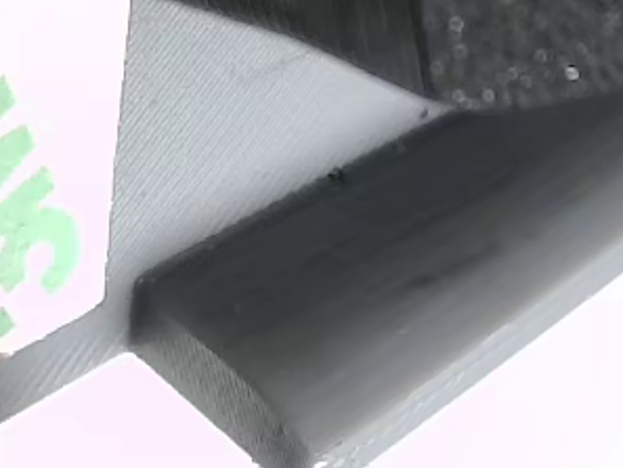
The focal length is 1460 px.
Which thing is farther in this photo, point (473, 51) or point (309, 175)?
point (309, 175)

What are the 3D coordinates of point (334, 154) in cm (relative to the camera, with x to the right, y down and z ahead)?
(0.2, -0.7, 13.2)

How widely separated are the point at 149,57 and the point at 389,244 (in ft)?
0.11

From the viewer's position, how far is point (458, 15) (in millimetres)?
61

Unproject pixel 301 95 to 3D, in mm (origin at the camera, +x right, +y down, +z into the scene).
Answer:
(-1, -12, 121)

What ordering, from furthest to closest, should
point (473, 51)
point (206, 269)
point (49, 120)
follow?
point (206, 269), point (49, 120), point (473, 51)

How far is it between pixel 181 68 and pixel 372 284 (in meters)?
0.03

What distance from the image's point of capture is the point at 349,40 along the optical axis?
0.07 m

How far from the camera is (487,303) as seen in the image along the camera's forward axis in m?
0.13

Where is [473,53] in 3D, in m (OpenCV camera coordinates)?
(0.007, -0.008, 0.064)

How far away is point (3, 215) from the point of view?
0.326 feet

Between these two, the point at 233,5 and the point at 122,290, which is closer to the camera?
the point at 233,5

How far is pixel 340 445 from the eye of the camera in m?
0.11

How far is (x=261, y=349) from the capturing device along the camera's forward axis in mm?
116

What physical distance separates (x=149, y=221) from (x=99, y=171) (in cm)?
1.1

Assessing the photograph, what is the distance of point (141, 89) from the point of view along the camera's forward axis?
10.4cm

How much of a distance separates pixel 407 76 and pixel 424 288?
60mm

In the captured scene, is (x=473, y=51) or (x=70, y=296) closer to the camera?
(x=473, y=51)

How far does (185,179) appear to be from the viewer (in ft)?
0.38

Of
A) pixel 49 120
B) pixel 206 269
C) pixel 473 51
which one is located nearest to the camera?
pixel 473 51

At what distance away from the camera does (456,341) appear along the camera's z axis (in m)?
0.12
